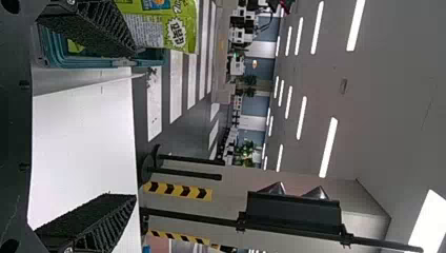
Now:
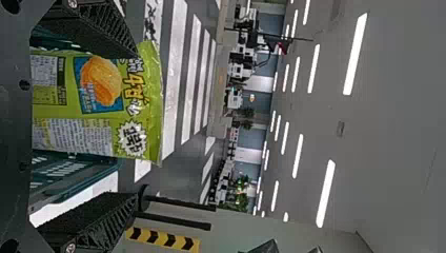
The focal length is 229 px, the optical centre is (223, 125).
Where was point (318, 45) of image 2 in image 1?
[321, 3]
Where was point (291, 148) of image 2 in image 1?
[295, 111]
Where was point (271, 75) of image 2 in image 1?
[274, 39]
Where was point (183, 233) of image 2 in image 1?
[196, 184]
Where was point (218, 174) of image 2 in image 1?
[223, 141]
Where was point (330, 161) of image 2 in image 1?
[333, 119]
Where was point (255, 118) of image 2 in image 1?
[258, 85]
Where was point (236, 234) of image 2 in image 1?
[244, 185]
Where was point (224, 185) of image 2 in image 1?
[230, 151]
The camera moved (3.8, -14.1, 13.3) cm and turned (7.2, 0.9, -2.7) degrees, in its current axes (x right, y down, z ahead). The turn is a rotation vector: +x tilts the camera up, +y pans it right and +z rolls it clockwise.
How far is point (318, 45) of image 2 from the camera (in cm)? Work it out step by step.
Match in image 1: (321, 3)
Lens distortion: small
With the camera's turn undone = (321, 3) rotated by (-7.2, -0.9, 2.7) degrees = (316, 43)
Disparity in x = 316 − 318 = -2 px, too small to triangulate
Depth ≈ 585.6 cm
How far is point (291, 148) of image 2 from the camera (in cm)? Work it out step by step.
Match in image 1: (295, 111)
Lens distortion: small
With the camera's turn undone = (295, 111) rotated by (-7.2, -0.9, 2.7) degrees = (291, 143)
Disparity in y = 143 − 148 = -5 px, too small to triangulate
Depth ≈ 738.0 cm
